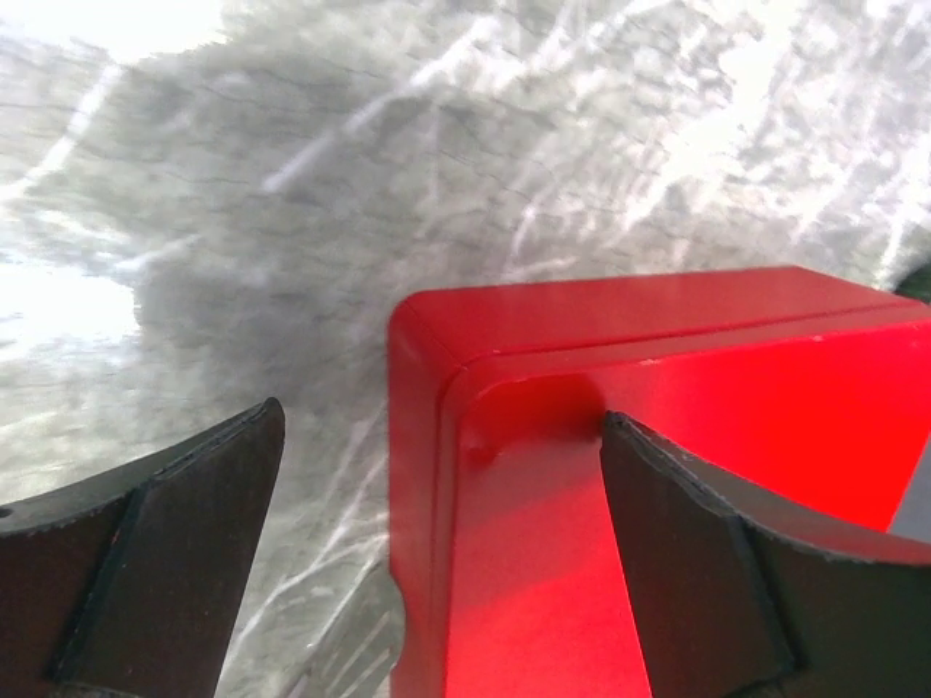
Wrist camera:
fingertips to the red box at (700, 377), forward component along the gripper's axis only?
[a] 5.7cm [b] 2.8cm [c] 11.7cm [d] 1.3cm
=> d
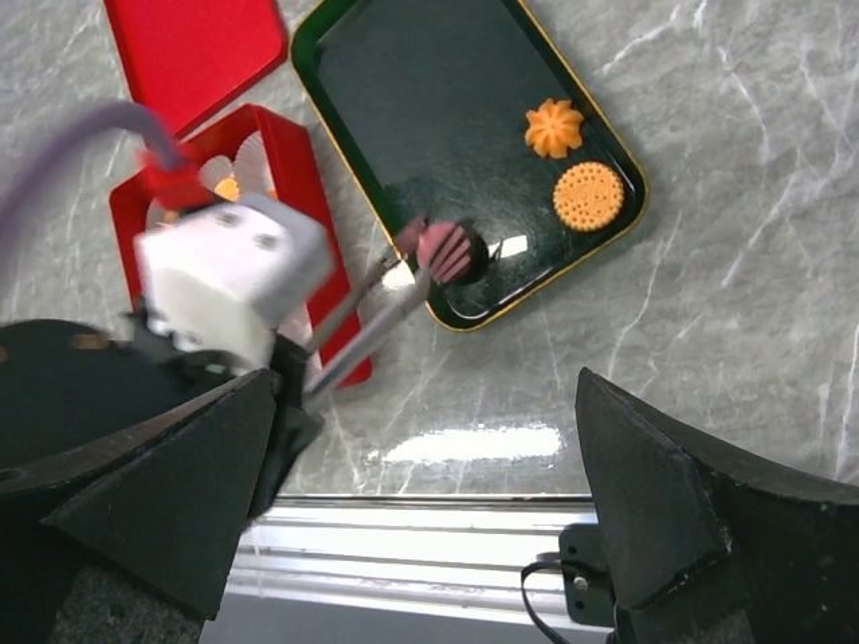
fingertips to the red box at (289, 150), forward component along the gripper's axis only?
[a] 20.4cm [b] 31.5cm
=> b
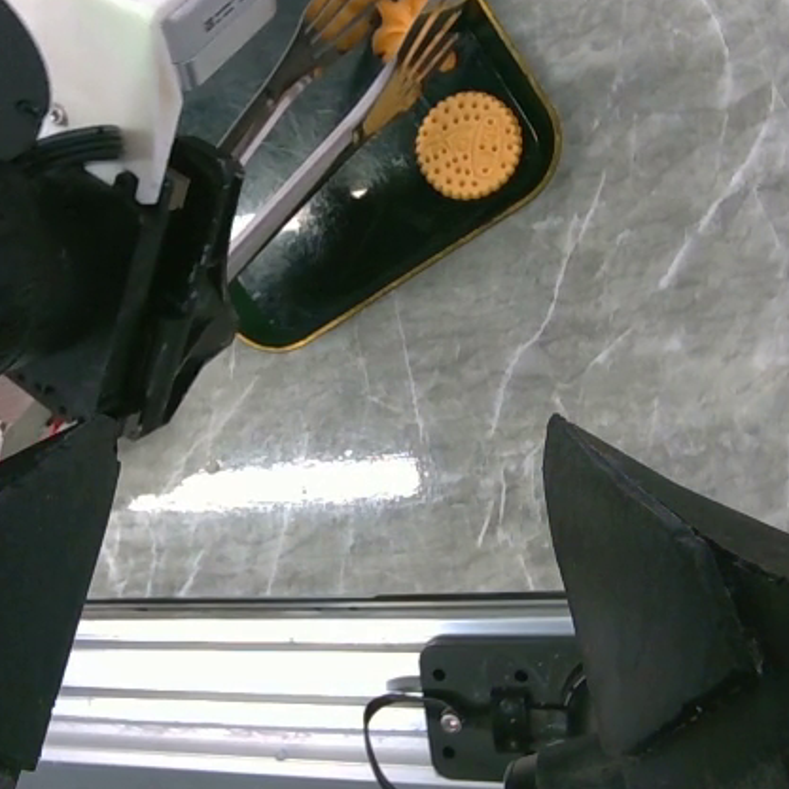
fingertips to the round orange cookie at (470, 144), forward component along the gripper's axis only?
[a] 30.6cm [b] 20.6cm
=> b
